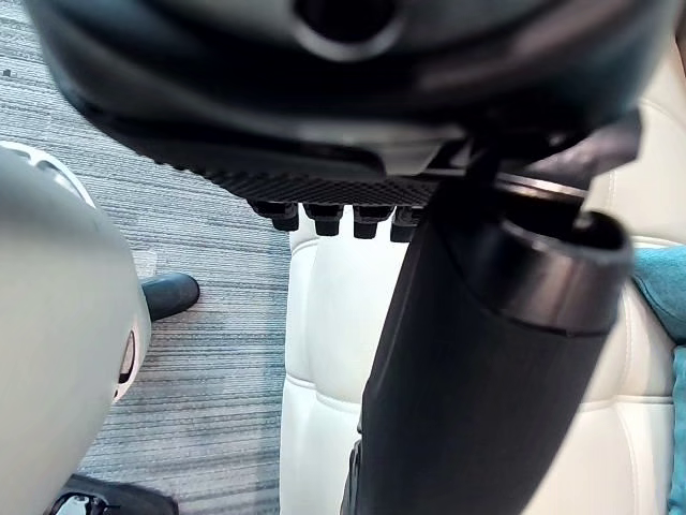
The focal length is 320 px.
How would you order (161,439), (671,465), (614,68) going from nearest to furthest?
(614,68) < (671,465) < (161,439)

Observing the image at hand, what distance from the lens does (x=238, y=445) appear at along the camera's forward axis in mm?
585

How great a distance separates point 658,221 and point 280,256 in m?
0.577

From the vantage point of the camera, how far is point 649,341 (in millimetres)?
361

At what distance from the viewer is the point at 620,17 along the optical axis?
0.034 meters

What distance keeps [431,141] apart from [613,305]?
0.123 ft

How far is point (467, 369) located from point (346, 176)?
0.040 m

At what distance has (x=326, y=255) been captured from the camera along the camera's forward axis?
328 mm

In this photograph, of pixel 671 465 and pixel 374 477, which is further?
pixel 671 465

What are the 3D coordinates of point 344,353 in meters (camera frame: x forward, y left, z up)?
(0.297, 0.011, -0.074)

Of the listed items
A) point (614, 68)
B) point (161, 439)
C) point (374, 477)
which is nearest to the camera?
point (614, 68)

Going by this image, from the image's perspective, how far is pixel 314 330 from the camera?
0.344 metres

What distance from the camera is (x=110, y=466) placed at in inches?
20.37

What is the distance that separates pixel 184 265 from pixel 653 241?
0.693 meters

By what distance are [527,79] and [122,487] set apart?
706 millimetres

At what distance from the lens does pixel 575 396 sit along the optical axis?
0.052 meters

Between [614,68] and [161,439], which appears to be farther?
[161,439]

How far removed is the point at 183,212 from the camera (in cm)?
57.0

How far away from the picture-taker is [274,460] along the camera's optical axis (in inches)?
23.57

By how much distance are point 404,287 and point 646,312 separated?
449 millimetres

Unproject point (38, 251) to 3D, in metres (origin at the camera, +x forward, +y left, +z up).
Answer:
(0.172, 0.173, 0.012)

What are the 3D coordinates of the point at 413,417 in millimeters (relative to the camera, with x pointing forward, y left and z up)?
(59, -11, -27)

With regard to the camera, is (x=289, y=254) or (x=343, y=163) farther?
(x=289, y=254)
